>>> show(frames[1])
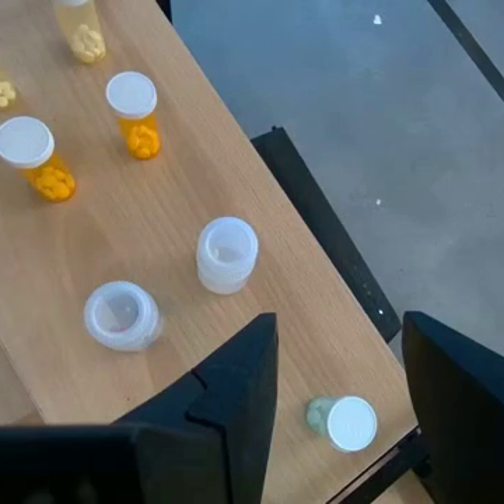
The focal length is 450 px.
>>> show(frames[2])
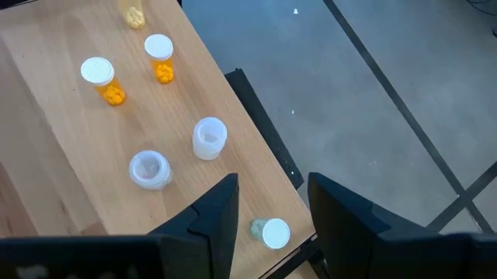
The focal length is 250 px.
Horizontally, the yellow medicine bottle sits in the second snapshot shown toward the left.
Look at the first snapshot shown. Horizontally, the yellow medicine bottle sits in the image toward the left.
